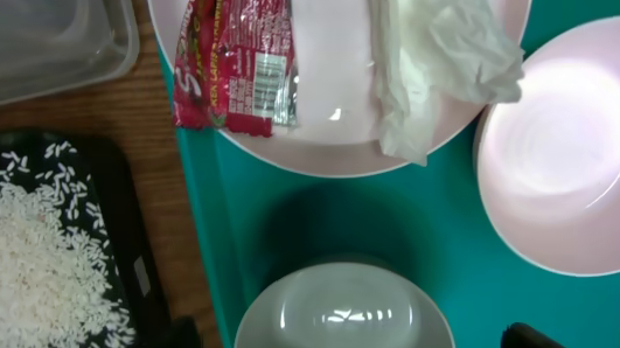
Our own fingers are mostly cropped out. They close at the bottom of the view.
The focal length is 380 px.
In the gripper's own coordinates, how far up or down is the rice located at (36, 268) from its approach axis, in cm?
down by 6.9
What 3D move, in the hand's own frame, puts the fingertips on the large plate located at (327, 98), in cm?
left by 1.3, then up by 3.2, then forward by 14.4
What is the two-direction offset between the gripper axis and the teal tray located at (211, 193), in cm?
left by 8.3, then down by 2.1
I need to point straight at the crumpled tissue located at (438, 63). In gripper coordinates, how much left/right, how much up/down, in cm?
right by 4.0, then up by 5.4
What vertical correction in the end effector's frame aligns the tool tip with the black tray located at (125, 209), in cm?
down by 2.6
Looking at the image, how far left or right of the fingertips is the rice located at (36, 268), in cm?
left by 20.0
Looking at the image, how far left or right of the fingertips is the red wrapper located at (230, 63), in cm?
left by 6.1
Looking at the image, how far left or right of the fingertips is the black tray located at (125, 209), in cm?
left by 13.0
